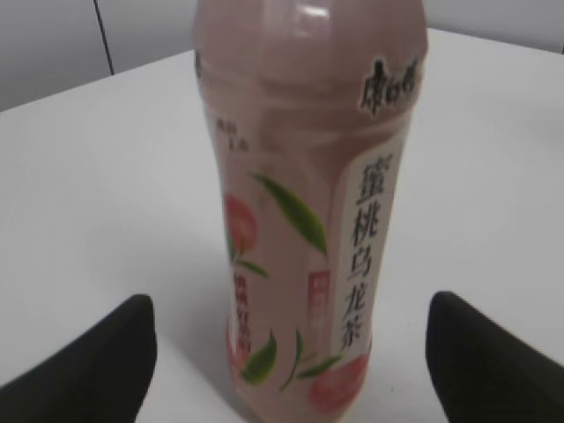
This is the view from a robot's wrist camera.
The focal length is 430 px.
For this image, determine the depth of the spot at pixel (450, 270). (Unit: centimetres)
approx. 25 centimetres
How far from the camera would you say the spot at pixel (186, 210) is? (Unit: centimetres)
approx. 29 centimetres
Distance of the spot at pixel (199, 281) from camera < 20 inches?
yes
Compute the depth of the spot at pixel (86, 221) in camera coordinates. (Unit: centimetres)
approx. 28 centimetres
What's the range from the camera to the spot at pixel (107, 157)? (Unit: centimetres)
approx. 35 centimetres
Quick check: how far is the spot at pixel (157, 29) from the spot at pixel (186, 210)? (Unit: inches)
approx. 18 inches
